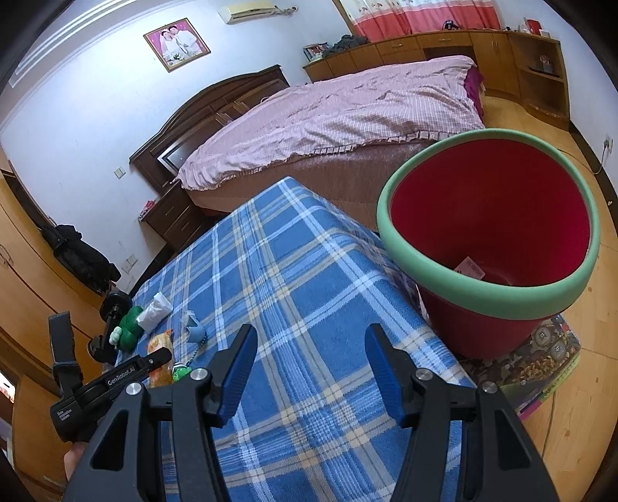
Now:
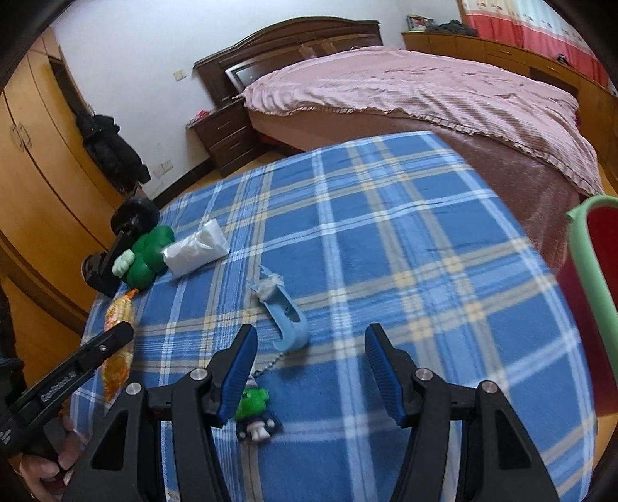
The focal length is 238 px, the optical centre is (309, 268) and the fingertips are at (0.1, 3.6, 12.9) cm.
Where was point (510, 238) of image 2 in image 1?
[317, 235]
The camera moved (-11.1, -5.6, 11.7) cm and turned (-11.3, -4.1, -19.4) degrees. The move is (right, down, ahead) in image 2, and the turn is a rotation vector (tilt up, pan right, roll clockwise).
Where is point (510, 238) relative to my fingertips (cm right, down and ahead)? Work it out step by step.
Match in image 1: (317, 235)
Lens distortion: too large to triangulate
Estimated depth ≈ 13.6 cm
Right of the camera ≈ 15.8 cm
Down from the camera ≈ -2.4 cm
From the fingertips = (right, down, depth) − fingertips = (15.8, -2.4, 13.6) − (0.1, 3.6, 12.9) = (15.7, -6.0, 0.7) cm
Between the fingers? no
